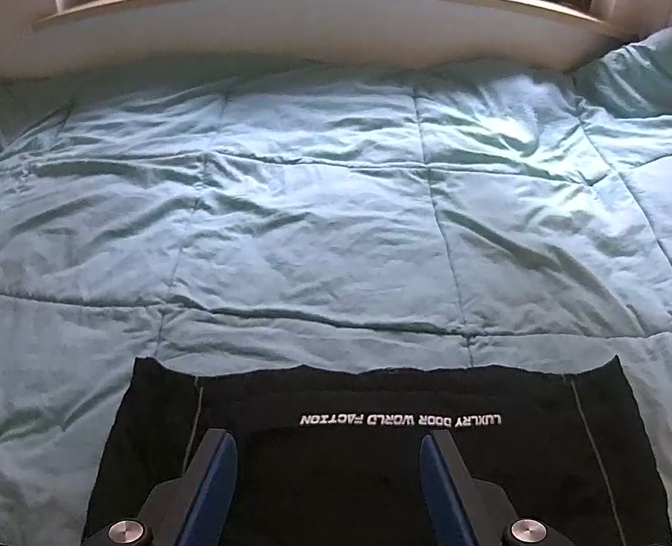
**What's the z-distance of pixel (x=437, y=39) from the camera?
(a) 96.4 cm
(b) 45.8 cm**
(a)

**I'd like the distance from the camera to pixel (x=49, y=23).
(a) 88.1 cm
(b) 172.7 cm**
(a)

**Find the depth of pixel (x=284, y=280).
(a) 62.7 cm
(b) 37.7 cm**
(a)

**What's the as-the-crow-flies distance from pixel (x=488, y=389) to pixel (x=329, y=95)?
(a) 175.9 cm
(b) 71.1 cm
(c) 111.8 cm**
(b)

**I'd like the distance from the camera to pixel (x=115, y=423).
(a) 39.6 cm
(b) 23.2 cm**
(a)

**What's nearer the camera in this picture, pixel (x=329, y=95) or pixel (x=488, y=389)?
(a) pixel (x=488, y=389)
(b) pixel (x=329, y=95)**
(a)

**i need the depth for pixel (x=541, y=444)
(a) 18.8 cm
(b) 4.6 cm
(c) 9.3 cm
(d) 38.0 cm**
(d)

